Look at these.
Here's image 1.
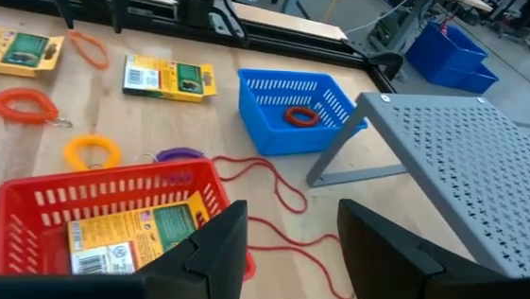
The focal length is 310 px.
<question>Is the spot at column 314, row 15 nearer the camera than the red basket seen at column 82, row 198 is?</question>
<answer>no</answer>
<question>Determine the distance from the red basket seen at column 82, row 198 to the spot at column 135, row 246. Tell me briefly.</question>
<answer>5.7 cm or so.</answer>
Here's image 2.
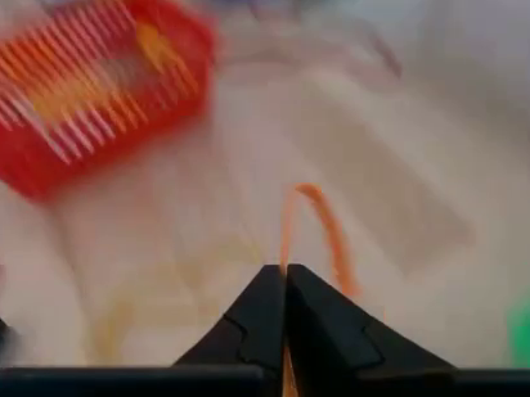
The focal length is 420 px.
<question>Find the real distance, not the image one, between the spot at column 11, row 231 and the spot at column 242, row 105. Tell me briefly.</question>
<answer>About 16.8 cm.</answer>
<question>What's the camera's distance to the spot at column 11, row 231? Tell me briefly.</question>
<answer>Roughly 22.9 cm.</answer>
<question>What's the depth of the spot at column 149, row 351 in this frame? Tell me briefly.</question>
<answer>Somewhere near 18.1 cm.</answer>
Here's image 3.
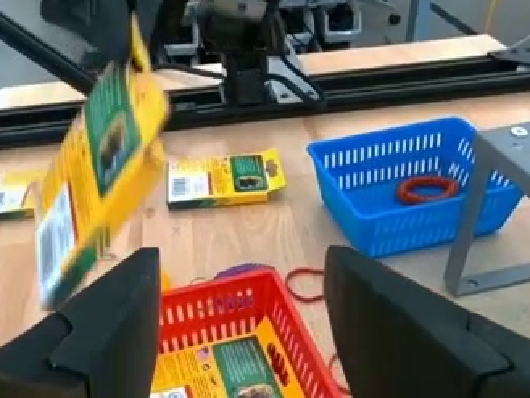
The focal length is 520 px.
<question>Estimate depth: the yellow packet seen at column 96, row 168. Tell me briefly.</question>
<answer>Approximately 19.4 cm.</answer>
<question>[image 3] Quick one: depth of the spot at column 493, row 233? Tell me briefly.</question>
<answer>I'd estimate 47.2 cm.</answer>
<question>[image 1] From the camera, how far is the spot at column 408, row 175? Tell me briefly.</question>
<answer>Around 45.8 cm.</answer>
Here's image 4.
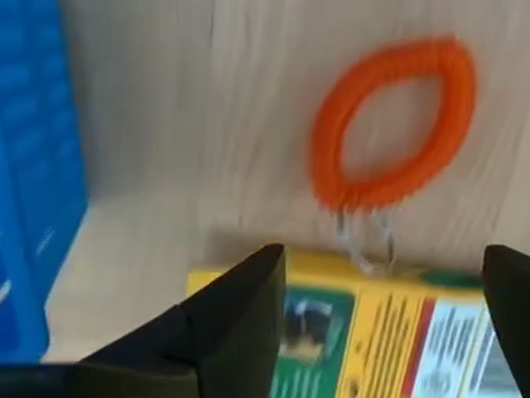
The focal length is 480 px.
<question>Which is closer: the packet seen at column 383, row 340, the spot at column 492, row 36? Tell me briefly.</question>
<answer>The nearer one is the spot at column 492, row 36.</answer>
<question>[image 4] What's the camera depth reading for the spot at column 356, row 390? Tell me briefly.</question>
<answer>I'd say 15.8 cm.</answer>
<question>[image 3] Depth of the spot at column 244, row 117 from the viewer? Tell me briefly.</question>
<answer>Roughly 63.1 cm.</answer>
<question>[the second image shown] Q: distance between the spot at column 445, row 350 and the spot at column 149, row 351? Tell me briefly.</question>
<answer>They're about 12.8 cm apart.</answer>
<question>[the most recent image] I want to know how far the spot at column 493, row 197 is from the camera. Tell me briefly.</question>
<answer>14.2 cm.</answer>
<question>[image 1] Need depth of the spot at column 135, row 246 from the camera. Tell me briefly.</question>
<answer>The camera is 24.4 cm from the spot at column 135, row 246.</answer>
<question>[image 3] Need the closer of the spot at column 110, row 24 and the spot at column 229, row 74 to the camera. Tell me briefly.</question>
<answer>The spot at column 110, row 24 is nearer the lens.</answer>
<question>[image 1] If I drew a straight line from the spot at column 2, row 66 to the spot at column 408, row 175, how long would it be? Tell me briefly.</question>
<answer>It's about 53.2 cm.</answer>
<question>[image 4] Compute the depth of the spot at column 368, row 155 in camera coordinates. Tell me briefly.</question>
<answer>I'd say 14.1 cm.</answer>
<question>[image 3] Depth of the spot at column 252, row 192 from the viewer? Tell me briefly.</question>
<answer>Maybe 50.7 cm.</answer>
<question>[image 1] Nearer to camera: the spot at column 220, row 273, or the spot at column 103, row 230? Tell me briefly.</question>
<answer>Pretty sure it's the spot at column 220, row 273.</answer>
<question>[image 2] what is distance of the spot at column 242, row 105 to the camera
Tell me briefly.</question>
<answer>Close to 29.5 cm.</answer>
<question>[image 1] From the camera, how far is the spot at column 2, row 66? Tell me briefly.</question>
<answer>Roughly 32.9 cm from the viewpoint.</answer>
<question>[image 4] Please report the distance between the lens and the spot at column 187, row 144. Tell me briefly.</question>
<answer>That's 14.4 cm.</answer>
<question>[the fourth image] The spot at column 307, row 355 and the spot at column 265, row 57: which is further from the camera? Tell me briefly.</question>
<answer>My answer is the spot at column 307, row 355.</answer>
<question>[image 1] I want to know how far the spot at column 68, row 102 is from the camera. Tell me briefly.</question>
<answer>Approximately 33.9 cm.</answer>
